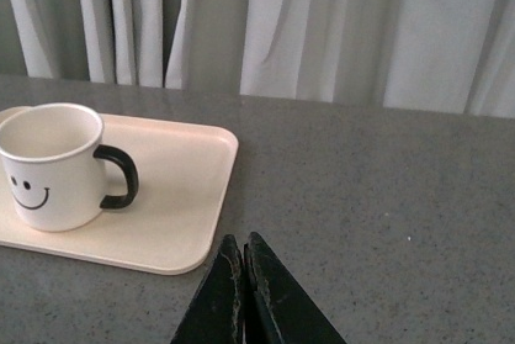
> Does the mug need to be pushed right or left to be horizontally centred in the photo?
right
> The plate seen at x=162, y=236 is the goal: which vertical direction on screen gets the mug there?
down
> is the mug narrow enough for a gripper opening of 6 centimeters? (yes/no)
No
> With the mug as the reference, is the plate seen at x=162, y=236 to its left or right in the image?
right
